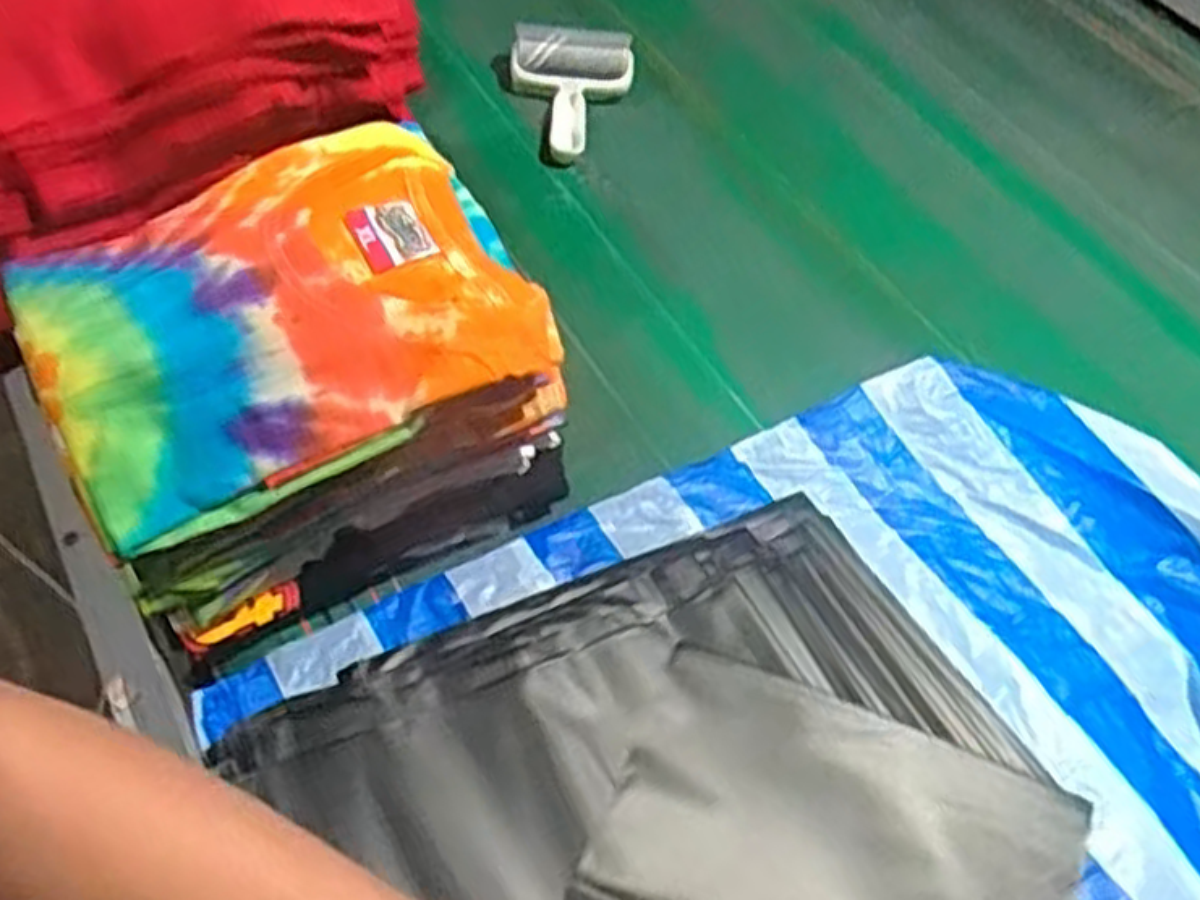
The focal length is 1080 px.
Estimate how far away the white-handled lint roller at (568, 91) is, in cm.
102.8
